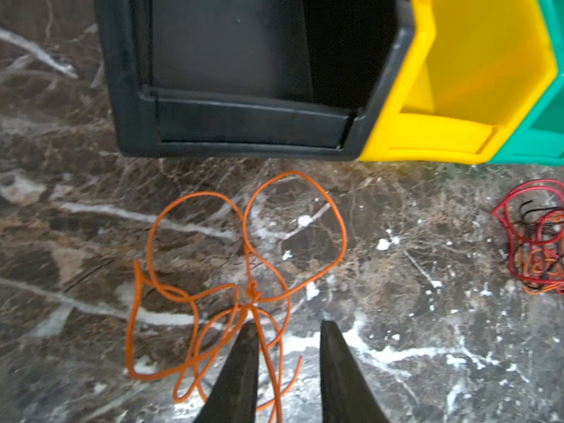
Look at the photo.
In the picture, would the green bin at pixel (553, 146) be moved right or left to get to the black bin at pixel (253, 125)?
left
To end up at the green bin at pixel (553, 146), should the yellow bin at pixel (442, 138) be nudged left or right?
right
In comparison to the black bin at pixel (253, 125), how is the green bin at pixel (553, 146) placed relative to the camera: farther or closer?
farther
